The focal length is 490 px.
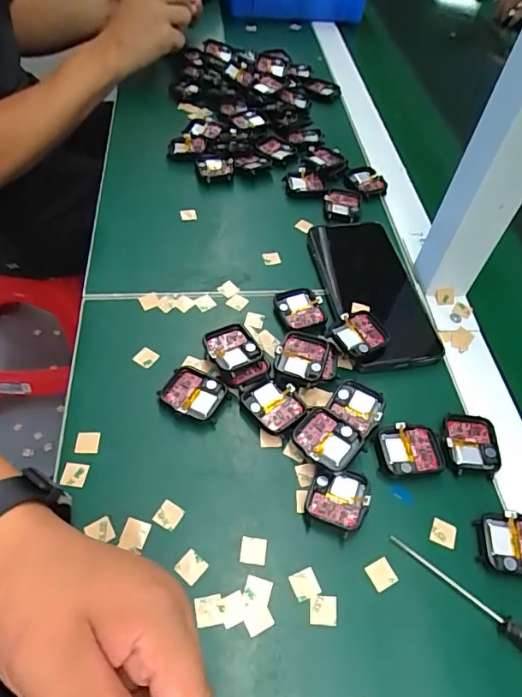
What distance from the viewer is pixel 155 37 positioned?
2.043ft

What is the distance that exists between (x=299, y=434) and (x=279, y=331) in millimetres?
103

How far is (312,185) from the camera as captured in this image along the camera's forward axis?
516 mm

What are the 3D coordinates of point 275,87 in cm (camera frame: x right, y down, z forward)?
(1.9, -32.6, 60.8)

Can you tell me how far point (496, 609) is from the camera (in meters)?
0.287

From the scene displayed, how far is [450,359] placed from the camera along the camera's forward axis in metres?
0.401

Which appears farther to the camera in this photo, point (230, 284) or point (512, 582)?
point (230, 284)

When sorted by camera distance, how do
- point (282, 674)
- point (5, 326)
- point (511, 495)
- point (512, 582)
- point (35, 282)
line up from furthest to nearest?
point (5, 326) > point (35, 282) > point (511, 495) > point (512, 582) > point (282, 674)

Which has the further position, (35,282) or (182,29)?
(35,282)

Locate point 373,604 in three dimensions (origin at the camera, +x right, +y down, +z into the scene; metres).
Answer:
(0.067, 0.152, 0.288)

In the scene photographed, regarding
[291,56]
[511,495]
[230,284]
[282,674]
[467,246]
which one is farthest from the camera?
[291,56]

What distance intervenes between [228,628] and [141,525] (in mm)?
80

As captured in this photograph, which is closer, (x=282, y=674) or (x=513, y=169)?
(x=282, y=674)

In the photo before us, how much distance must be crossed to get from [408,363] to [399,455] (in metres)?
0.084

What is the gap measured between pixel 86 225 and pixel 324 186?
0.407 meters

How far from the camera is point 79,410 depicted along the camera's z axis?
34.7 centimetres

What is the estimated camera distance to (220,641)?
271 millimetres

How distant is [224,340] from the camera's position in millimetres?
378

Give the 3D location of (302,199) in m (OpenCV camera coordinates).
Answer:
(0.044, -0.157, 0.513)

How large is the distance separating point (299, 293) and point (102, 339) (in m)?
0.169

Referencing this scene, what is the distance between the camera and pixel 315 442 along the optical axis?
1.091 feet

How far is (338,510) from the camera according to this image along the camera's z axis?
0.310 metres
